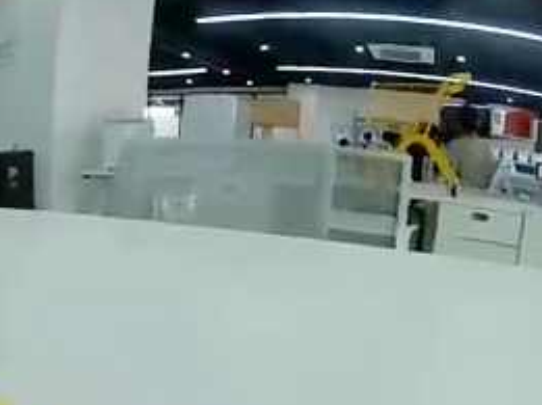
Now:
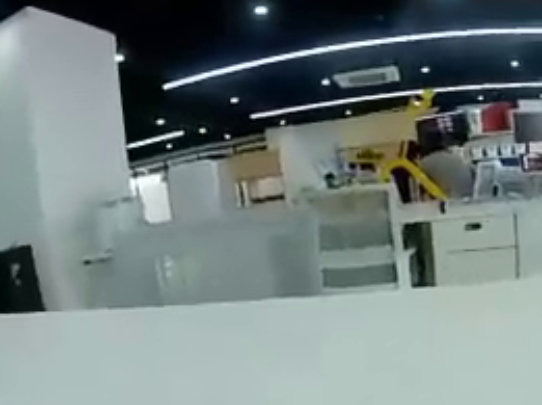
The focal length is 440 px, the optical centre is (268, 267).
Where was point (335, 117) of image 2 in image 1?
[360, 86]
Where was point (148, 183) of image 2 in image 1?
[161, 114]
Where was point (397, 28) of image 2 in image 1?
[443, 12]
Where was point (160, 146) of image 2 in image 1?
[181, 80]
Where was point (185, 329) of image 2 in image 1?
[182, 248]
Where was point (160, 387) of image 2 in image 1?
[148, 298]
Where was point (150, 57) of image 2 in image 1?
out of view
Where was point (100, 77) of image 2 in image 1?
out of view
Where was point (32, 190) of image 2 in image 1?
[46, 96]
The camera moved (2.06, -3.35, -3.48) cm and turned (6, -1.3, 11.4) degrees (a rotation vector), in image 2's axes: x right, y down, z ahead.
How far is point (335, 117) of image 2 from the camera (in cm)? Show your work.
Same point in image 1: (360, 86)
Lens distortion: too large to triangulate
Depth by eye ≈ 511.6 cm
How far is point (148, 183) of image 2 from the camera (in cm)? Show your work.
Same point in image 1: (161, 114)
Lens distortion: too large to triangulate
Depth by eye ≈ 510.7 cm
